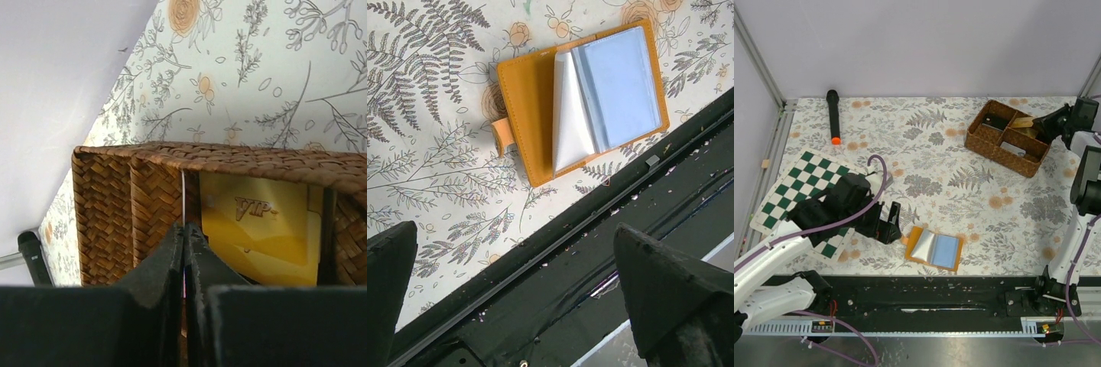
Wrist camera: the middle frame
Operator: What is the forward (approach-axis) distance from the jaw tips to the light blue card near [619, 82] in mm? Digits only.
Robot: 176
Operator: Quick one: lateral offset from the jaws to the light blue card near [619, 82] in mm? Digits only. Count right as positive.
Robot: 92
